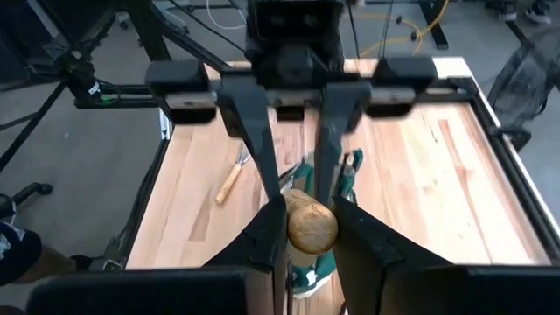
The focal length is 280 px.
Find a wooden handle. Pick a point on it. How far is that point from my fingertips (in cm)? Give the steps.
Where the fingertips would meet: at (313, 206), depth ≈ 10.9 cm
Wooden handle: at (228, 184), depth ≈ 57.4 cm
Ahead = object depth − fingertip depth = 57.4 − 10.9 = 46.5 cm
Right of the fingertips ≈ -12.7 cm
Down from the fingertips ≈ 3.4 cm
Straight-line distance = √(ahead² + right² + down²) = √(46.5² + (-12.7)² + 3.4²) = 48.3 cm
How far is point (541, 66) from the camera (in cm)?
140.9
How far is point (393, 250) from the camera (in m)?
0.064
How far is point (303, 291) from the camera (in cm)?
35.6
